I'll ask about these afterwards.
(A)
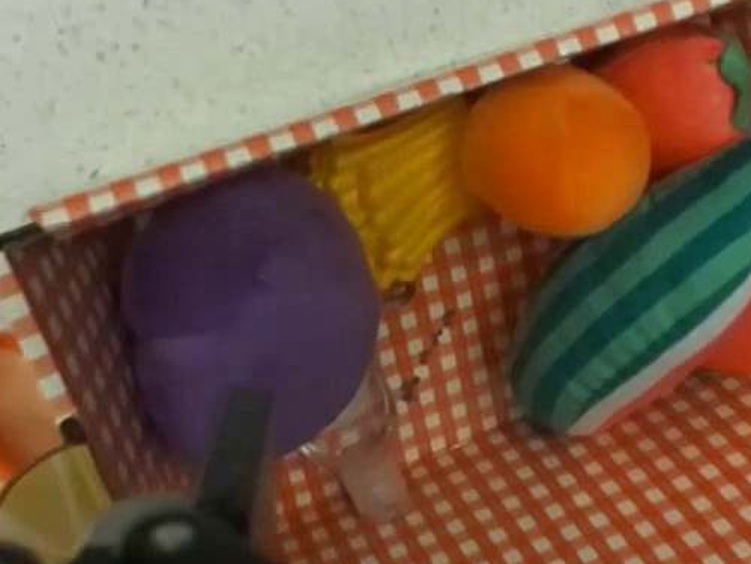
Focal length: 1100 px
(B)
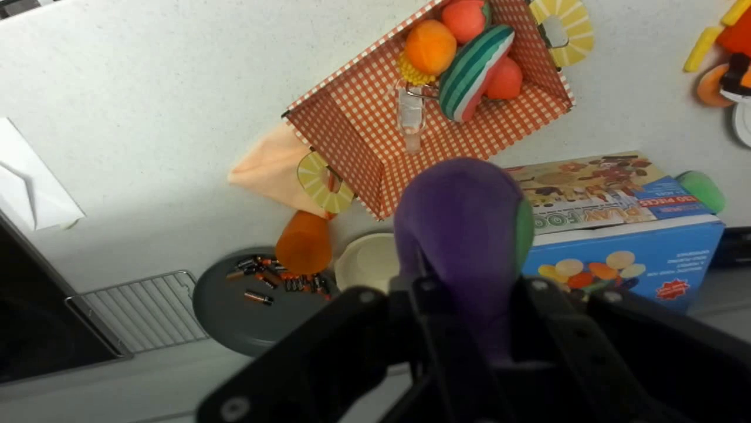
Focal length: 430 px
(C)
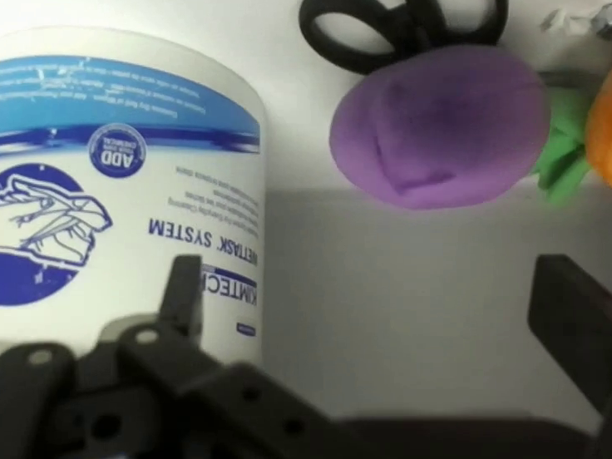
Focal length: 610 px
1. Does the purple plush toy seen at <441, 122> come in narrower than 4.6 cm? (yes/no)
No
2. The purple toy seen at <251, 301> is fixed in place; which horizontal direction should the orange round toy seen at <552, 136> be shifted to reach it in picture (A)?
Left
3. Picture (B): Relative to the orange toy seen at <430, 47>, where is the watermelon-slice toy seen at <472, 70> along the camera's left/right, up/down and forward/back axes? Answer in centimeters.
Right by 4.5 cm / down by 2.3 cm / forward by 0.5 cm
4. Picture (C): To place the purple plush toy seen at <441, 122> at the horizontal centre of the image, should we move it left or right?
Left
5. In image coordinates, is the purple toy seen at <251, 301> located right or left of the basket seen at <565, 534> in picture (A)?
Left
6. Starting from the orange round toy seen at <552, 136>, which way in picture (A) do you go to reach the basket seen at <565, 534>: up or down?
Down
